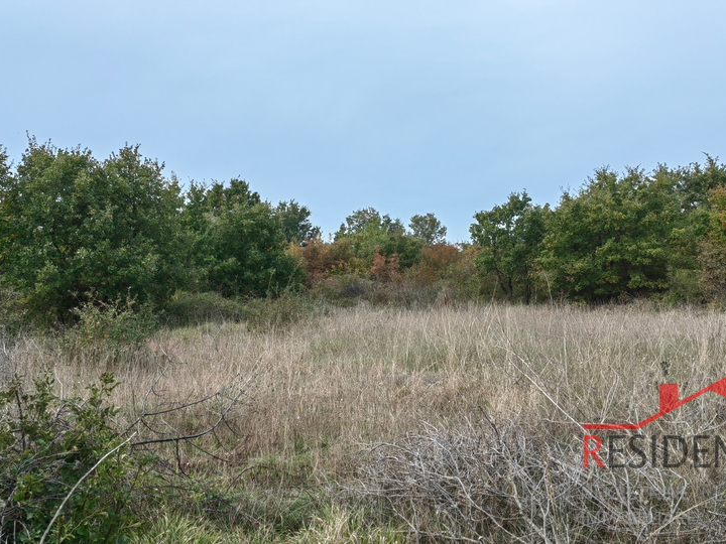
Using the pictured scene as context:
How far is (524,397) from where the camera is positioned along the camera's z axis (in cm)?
475

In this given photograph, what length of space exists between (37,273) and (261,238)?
964cm

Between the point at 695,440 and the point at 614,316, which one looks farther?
the point at 614,316

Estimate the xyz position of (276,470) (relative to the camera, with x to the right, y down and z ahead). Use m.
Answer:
(-0.69, 1.60, 4.09)

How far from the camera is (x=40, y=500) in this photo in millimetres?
2482

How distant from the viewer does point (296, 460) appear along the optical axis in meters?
4.27

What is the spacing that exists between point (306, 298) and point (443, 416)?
1175 cm

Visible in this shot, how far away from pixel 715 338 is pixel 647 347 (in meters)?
0.80

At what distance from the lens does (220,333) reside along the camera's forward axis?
1125 cm

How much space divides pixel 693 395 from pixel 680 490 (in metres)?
1.44

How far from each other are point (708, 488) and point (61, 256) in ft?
48.9

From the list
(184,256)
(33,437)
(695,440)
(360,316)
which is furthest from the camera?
(184,256)

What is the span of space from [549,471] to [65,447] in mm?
2693

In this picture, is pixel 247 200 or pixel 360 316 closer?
pixel 360 316

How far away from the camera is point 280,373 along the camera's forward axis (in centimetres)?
685

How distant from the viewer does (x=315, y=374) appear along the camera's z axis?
22.6 ft

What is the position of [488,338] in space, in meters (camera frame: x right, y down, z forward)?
(1.93, 1.03, 7.65)

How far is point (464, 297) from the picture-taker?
68.4ft

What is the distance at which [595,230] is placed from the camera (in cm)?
1881

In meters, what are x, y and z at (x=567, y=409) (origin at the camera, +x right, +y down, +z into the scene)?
(1.65, 1.11, 4.01)

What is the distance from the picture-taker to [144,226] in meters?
15.4

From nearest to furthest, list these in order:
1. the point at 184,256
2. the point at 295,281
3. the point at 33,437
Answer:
the point at 33,437 → the point at 184,256 → the point at 295,281

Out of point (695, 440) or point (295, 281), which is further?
point (295, 281)
